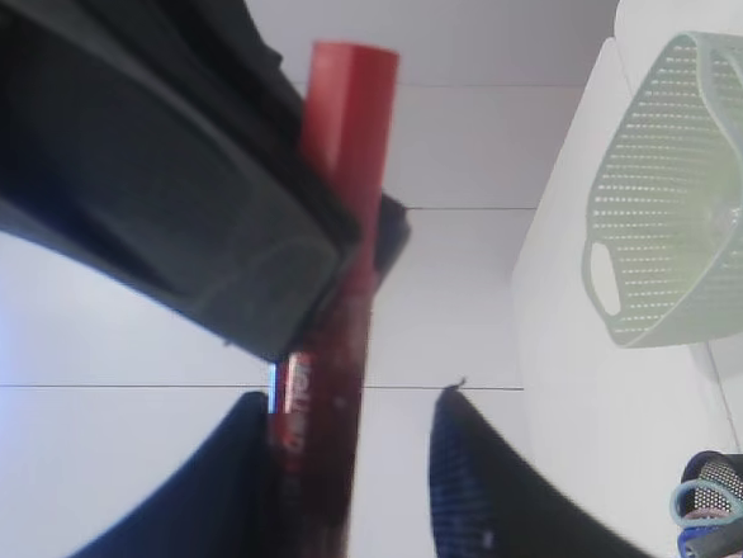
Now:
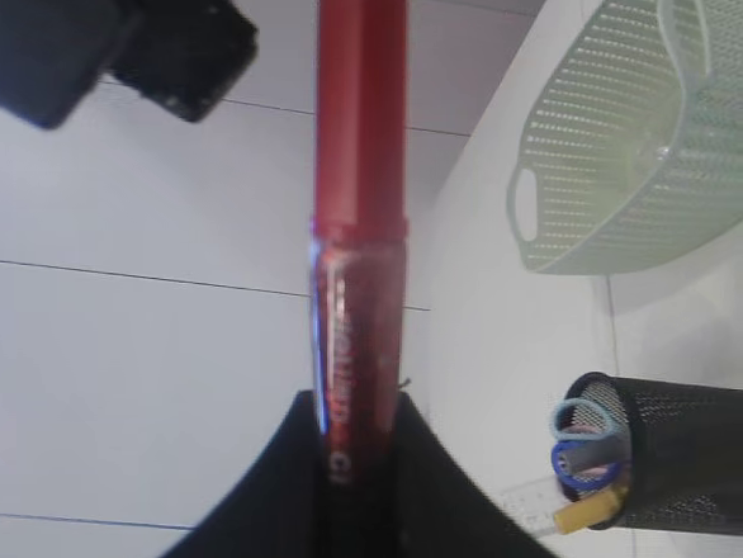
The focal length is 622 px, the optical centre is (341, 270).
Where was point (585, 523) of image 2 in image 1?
out of view
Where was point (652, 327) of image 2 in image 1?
out of view
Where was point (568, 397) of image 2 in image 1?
[685, 479]
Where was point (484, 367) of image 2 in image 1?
[592, 446]
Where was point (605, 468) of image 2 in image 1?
[739, 555]
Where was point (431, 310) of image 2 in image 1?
[524, 389]
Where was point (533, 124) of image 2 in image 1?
[597, 199]
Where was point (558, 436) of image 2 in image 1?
[681, 524]
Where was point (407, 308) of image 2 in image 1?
[496, 390]
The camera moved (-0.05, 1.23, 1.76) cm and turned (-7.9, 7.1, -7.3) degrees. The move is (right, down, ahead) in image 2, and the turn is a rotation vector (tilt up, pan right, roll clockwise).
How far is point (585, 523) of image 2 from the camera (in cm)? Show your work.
Same point in image 1: out of view, so can't triangulate
Estimated depth: about 31.7 cm
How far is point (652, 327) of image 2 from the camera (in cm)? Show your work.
Same point in image 1: out of view, so can't triangulate
Estimated depth: about 47.2 cm
